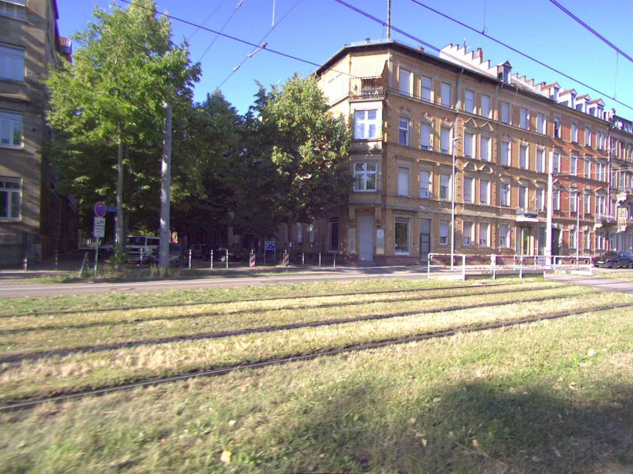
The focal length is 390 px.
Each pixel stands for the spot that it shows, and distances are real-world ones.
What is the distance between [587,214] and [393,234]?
26.7 metres

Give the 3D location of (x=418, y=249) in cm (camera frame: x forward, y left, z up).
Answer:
(3096, -816, -96)

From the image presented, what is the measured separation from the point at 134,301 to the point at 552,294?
10632mm

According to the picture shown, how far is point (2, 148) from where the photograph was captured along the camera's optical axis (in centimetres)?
2478

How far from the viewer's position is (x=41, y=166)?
88.3 feet

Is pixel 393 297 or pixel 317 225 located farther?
pixel 317 225

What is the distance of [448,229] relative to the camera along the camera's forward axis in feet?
106

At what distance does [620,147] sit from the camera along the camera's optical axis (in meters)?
47.1

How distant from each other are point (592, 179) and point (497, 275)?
1453 inches

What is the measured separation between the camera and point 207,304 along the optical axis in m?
7.95

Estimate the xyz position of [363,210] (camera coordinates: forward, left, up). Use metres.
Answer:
(29.29, -3.58, 1.92)

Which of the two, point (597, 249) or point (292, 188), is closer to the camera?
point (292, 188)

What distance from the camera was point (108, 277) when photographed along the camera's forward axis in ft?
51.6

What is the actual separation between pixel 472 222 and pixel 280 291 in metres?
27.3

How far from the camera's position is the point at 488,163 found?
34670 mm

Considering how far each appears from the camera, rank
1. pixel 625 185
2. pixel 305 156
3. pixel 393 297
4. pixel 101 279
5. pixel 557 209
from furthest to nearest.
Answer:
pixel 625 185 > pixel 557 209 > pixel 305 156 > pixel 101 279 > pixel 393 297

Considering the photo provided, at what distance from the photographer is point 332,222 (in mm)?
37502

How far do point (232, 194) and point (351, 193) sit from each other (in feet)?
48.9

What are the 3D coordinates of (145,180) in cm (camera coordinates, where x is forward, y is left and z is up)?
(2159, 934, 296)

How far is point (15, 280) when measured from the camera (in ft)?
47.7

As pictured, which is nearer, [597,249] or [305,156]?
[305,156]

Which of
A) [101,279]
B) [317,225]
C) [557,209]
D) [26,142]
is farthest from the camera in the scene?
[557,209]

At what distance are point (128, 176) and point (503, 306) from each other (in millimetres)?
20450
